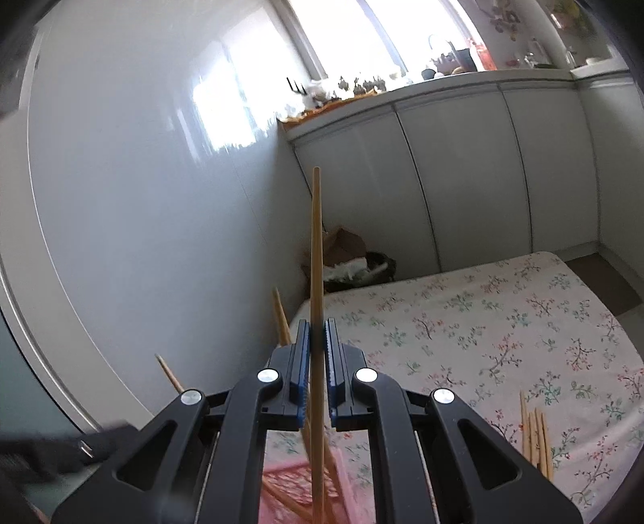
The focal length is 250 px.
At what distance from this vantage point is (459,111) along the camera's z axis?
0.580m

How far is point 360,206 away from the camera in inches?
33.97

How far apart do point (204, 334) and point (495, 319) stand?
49.8 cm

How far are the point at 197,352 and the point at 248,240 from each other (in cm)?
29.3

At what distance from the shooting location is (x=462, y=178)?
0.681 meters

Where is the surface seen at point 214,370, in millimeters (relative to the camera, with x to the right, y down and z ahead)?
(-199, 197, 421)

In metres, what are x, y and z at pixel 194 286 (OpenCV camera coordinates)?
(-0.231, 0.035, 0.425)

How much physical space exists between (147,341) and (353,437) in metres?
0.332

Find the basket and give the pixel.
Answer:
(289, 483)

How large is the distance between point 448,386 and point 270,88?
105.9 cm

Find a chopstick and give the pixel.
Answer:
[316, 258]

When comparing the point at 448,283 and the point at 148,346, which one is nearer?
the point at 148,346

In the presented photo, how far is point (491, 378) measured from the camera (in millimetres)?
222

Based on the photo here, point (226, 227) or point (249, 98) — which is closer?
point (226, 227)

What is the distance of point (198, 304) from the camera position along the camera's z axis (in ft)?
1.395

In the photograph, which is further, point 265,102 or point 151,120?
point 265,102

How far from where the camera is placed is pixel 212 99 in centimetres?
50.8

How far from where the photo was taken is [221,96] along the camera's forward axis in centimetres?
54.1

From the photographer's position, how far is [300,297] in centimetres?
73.2
